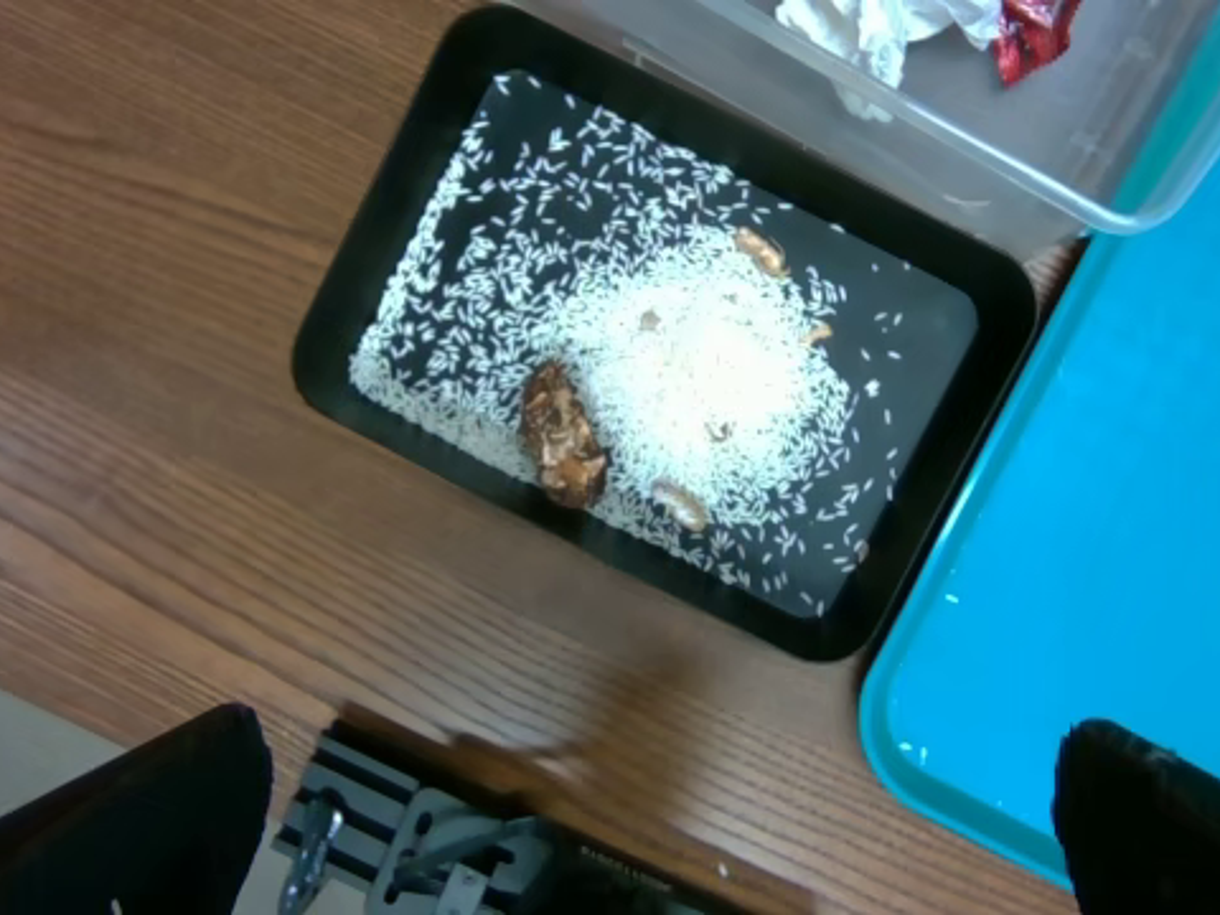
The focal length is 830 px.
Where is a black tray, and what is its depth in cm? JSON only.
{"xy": [967, 301], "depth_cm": 36.9}
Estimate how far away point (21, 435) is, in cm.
38.8
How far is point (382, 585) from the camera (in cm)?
38.4
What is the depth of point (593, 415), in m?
0.377
